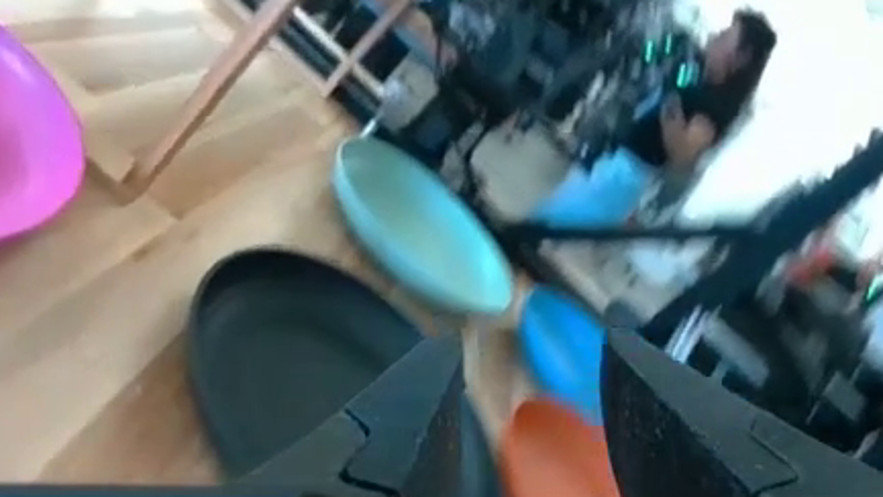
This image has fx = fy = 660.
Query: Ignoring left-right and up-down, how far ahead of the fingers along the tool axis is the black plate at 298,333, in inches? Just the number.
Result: 9.2
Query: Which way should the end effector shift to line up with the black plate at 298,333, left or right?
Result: left
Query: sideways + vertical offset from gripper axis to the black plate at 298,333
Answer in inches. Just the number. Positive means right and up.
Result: [-4.5, -4.6]
